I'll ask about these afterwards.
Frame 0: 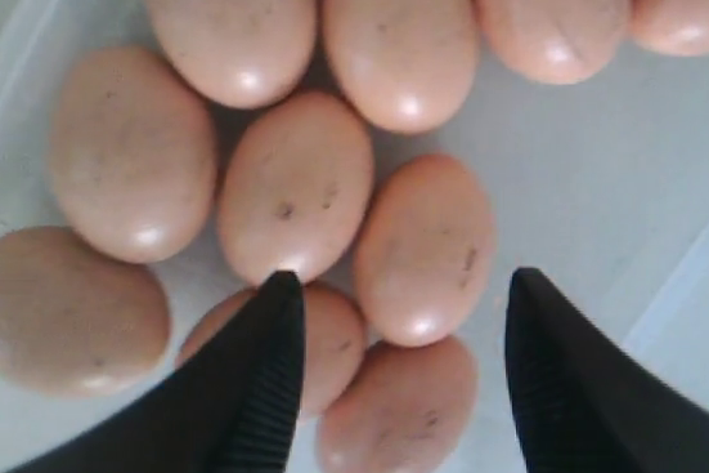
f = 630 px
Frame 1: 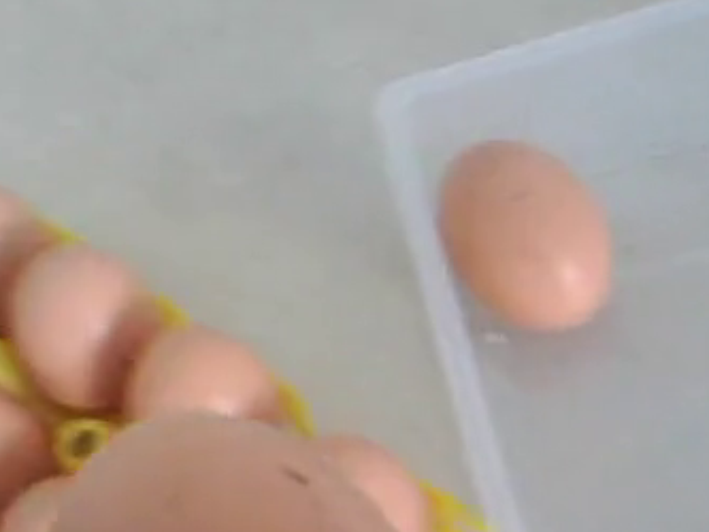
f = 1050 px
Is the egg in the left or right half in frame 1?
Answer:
right
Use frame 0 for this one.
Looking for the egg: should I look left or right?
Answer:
left
